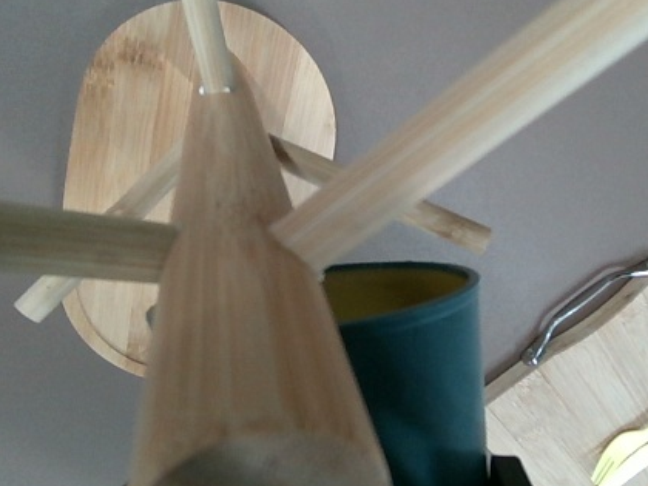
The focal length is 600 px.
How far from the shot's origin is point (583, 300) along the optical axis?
0.40m

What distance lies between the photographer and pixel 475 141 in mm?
64

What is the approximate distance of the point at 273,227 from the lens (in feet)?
0.27

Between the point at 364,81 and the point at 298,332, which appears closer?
the point at 298,332

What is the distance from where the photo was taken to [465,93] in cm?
6.3

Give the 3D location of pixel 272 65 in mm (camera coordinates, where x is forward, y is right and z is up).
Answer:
(307, -25, 89)

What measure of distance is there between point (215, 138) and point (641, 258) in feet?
1.21

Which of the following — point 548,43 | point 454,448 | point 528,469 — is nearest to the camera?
point 548,43

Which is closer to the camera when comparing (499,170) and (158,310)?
(158,310)

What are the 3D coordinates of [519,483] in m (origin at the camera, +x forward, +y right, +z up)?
(0.131, 0.045, -0.055)

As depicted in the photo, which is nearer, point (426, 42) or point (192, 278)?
point (192, 278)

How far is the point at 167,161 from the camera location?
0.21 meters

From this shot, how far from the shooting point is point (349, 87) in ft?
1.08

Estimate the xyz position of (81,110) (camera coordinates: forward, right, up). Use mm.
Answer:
(303, -117, 64)

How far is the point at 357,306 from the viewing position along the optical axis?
177 millimetres

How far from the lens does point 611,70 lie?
0.35 meters

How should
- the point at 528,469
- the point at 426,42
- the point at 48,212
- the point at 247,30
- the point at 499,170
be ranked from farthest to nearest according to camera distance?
the point at 528,469 → the point at 499,170 → the point at 426,42 → the point at 247,30 → the point at 48,212

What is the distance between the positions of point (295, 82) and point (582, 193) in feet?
0.66

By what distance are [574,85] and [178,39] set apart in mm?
268

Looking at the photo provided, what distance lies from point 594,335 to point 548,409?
66 millimetres

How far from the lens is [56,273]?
0.280 ft

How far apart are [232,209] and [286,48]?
0.764ft

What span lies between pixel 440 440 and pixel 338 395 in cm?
7.3
